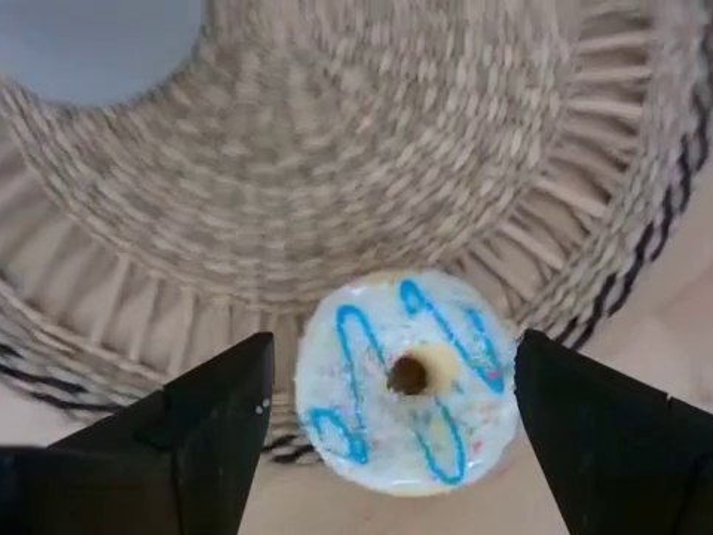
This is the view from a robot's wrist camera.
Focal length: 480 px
Query: does the surface at column 266, row 318 exceed 12 cm in distance from the camera
True or false?
Result: True
Query: Compare the surface at column 201, row 452 with the white donut at column 409, row 381: which one is closer to the camera?
Result: The surface at column 201, row 452
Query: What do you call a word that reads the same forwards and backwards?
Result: A palindrome
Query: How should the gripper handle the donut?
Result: Close the fingers gently on its opposite sides so that it isn't crushed and the icing isn't smeared.
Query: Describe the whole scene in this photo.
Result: A white-iced donut with blue squiggles sits between two dark gripper fingers at the bottom of the view. Behind it is a round woven mat with dark trim on a pale surface, and part of a smooth grey rounded object shows at the top left.
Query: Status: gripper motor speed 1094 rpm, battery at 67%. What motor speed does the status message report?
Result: The gripper motor speed is 1094 rpm.
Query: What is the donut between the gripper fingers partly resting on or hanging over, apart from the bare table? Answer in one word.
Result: Placemat
Query: How far is the surface at column 496, row 326 from me, looking through this camera?
Result: ~17.7 cm
